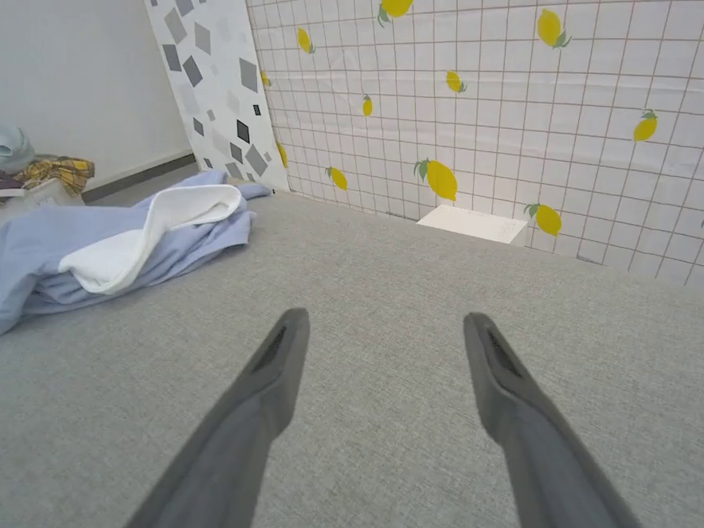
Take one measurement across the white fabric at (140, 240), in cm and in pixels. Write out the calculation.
Physical size ~ 15.5 cm
Opposite edges: (79, 283), (223, 184)
Apparent size = sqrt((223 - 79)**2 + (283 - 184)**2) = 175 px
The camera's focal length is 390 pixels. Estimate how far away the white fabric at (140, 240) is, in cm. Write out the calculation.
Depth = focal length * physical size / apparent size = 390 * 15.5 / 175 = 34.5 cm
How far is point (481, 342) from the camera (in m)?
0.093
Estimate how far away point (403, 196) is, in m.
1.038
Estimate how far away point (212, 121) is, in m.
1.377
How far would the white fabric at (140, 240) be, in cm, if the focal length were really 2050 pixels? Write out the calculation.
Depth = focal length * physical size / apparent size = 2050 * 15.5 / 175 = 181.6 cm
